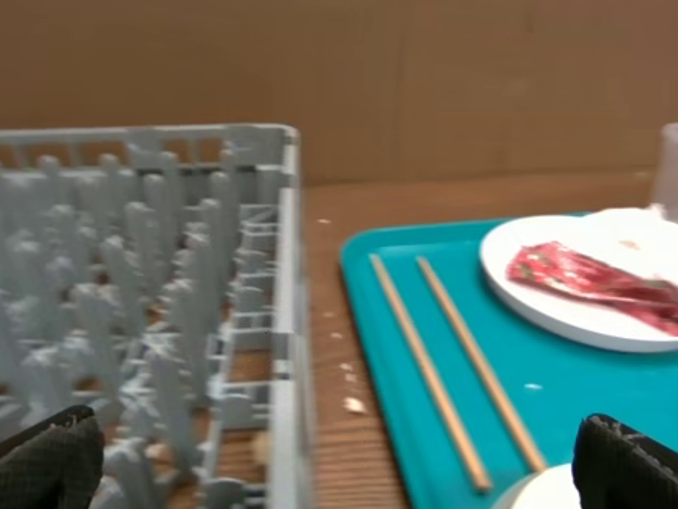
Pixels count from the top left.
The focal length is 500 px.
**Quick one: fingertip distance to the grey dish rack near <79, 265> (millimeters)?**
Around 357 mm, I'd say.

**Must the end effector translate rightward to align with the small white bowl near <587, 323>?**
yes

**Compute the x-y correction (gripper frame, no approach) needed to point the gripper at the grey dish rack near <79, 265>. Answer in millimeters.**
The alignment correction needed for the grey dish rack near <79, 265> in the end effector's frame is 204 mm left and 103 mm down.

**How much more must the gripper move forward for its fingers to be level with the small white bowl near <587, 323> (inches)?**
I'd say 9.3 in.

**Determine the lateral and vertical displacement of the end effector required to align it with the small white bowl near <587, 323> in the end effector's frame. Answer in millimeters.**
It's 184 mm right and 132 mm down in the gripper's frame.

